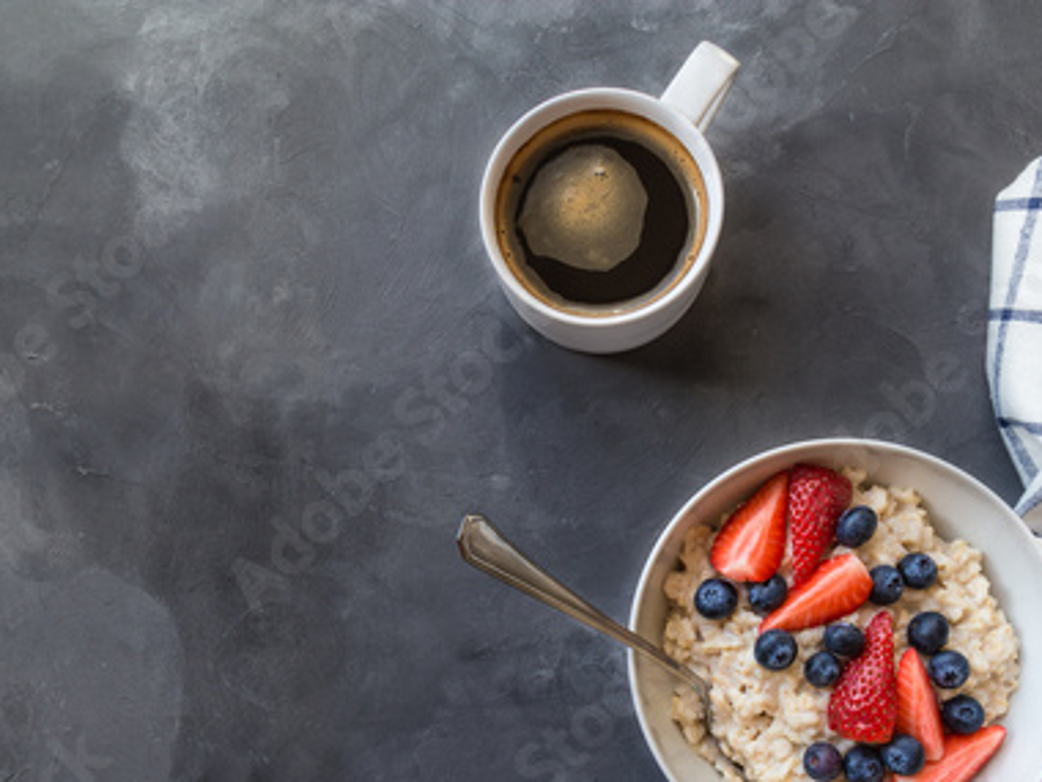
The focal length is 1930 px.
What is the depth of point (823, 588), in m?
0.664
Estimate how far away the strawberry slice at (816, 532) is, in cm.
67.0
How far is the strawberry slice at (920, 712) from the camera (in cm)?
66.1
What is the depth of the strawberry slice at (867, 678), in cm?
65.6
